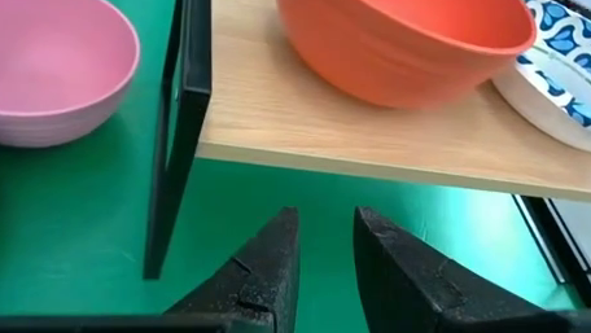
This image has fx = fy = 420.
Estimate depth: the surface at (498, 158). Round it. Spell it out.
=> Ten inches
How much extra distance from the camera does the surface at (557, 276) have compared with the surface at (115, 262)? Round it. Spell it out.
=> Five inches
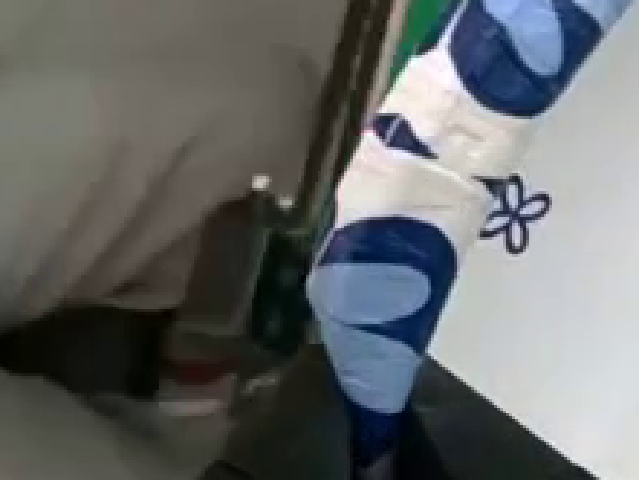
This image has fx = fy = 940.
Estimate depth: the surface at (380, 354). Round it. Spell it out.
=> Four inches
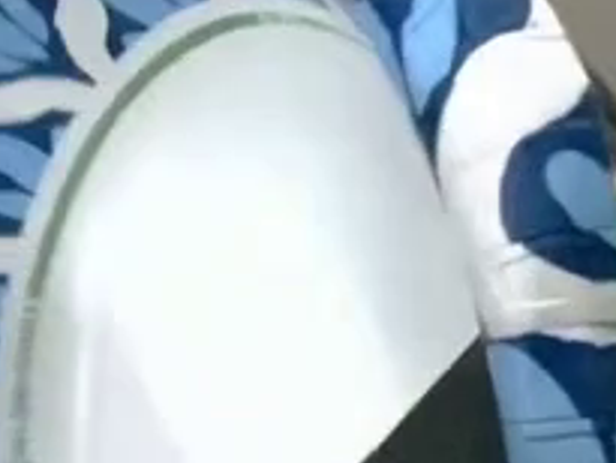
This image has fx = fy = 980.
Estimate depth: the surface at (184, 82). Round it. Spell it out.
=> Seven inches
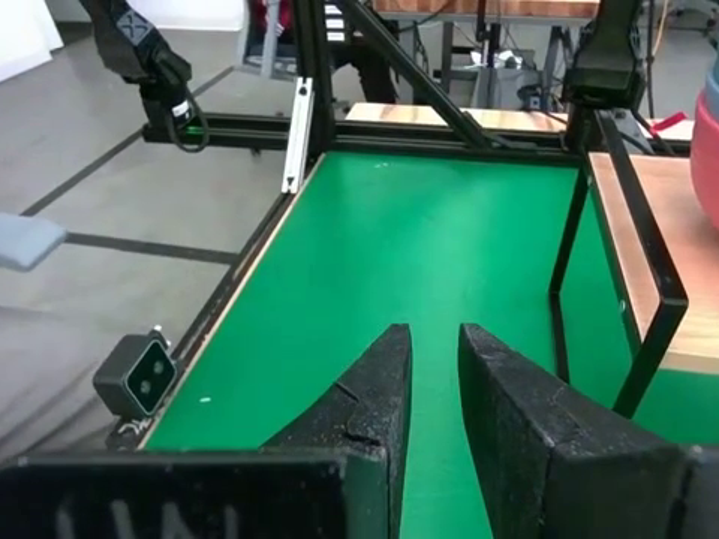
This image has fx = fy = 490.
Estimate depth: the surface at (137, 192). Round it. Spell it out.
=> Ninety inches
